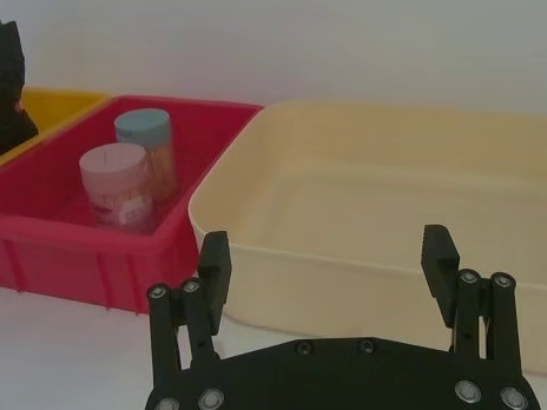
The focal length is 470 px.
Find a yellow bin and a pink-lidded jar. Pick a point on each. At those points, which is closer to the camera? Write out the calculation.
Yellow bin: at (51, 108), depth ≈ 54.3 cm
Pink-lidded jar: at (113, 167), depth ≈ 35.2 cm
Depths: 35.2 < 54.3
Closer to the camera: pink-lidded jar
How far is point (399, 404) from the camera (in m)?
0.098
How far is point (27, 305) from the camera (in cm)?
33.6
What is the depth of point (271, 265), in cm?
26.9
